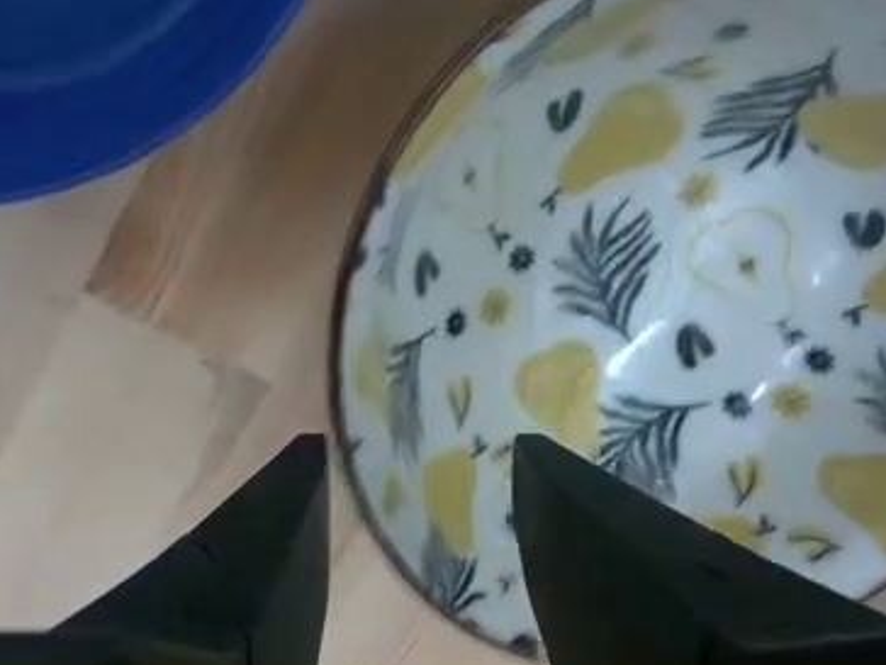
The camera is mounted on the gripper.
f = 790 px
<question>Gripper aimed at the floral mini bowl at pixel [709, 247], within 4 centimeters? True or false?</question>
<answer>False</answer>
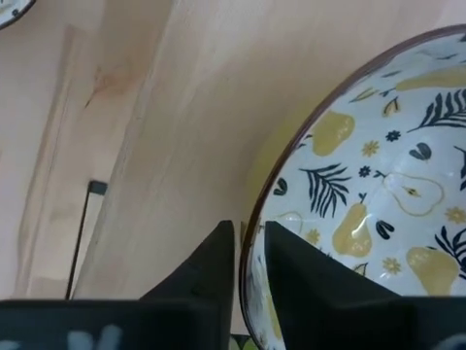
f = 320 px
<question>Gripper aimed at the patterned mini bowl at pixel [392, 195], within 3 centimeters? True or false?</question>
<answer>False</answer>
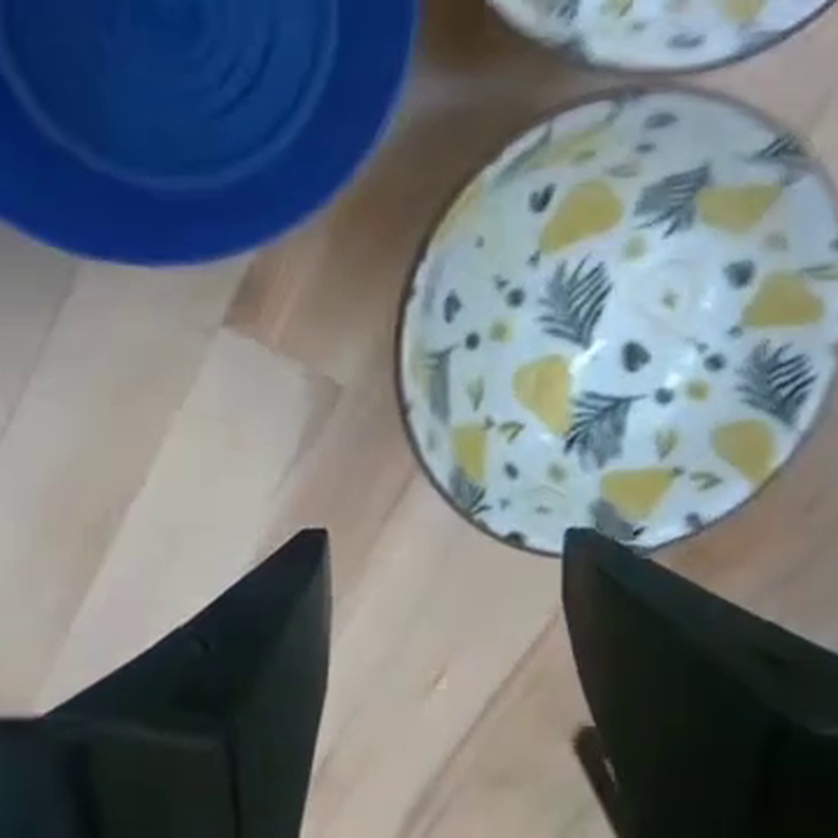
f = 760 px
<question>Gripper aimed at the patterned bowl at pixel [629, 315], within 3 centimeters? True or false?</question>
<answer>False</answer>
